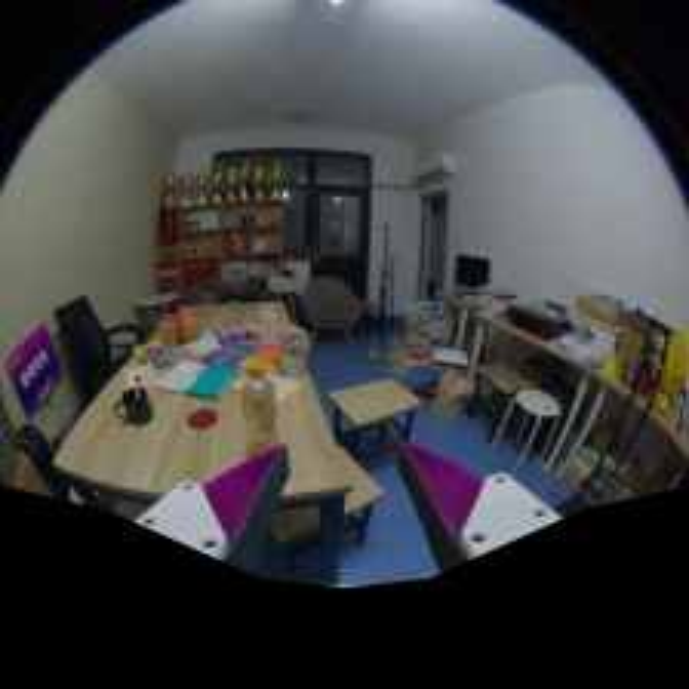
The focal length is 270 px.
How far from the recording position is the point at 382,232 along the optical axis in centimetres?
387.2

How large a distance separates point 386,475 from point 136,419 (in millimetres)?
1346

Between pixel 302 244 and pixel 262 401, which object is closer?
pixel 262 401

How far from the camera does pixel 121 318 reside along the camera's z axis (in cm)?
212.9

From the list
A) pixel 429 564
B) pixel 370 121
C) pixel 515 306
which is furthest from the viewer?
pixel 370 121

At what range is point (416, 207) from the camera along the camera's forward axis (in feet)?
12.610

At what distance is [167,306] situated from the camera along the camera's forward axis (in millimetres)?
2524

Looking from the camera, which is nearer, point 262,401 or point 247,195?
point 262,401

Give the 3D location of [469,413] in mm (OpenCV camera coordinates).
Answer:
(1007, 570, 1964)

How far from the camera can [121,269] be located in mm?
2031

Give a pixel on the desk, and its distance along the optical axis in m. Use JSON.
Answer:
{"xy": [186, 426], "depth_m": 0.595}

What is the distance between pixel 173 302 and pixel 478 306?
3.223 metres

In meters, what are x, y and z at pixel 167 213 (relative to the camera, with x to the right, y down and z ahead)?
(-2.391, -1.750, 2.713)

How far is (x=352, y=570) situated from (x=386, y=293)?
3.851 m

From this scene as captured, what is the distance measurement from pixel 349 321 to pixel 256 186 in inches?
85.78

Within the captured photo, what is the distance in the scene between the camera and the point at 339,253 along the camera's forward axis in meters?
3.830

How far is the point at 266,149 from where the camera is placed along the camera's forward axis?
9.776ft

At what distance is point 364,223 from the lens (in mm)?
3749
